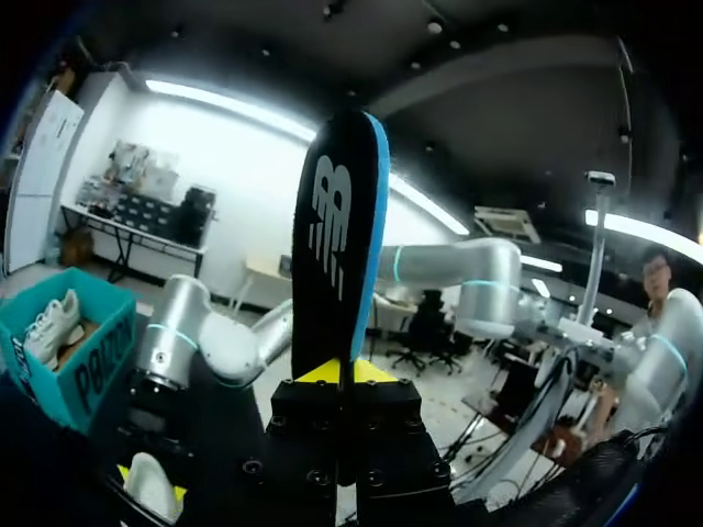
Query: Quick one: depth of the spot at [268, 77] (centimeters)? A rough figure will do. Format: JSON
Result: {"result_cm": 206}
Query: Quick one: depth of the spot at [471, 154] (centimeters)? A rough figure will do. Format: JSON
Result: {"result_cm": 286}
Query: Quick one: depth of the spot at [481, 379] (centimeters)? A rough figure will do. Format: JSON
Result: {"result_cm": 341}
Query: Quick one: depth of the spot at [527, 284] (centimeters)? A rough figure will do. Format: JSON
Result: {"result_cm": 489}
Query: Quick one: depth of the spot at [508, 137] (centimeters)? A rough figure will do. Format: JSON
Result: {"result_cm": 210}
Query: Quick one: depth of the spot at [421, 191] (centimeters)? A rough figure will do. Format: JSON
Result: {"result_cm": 337}
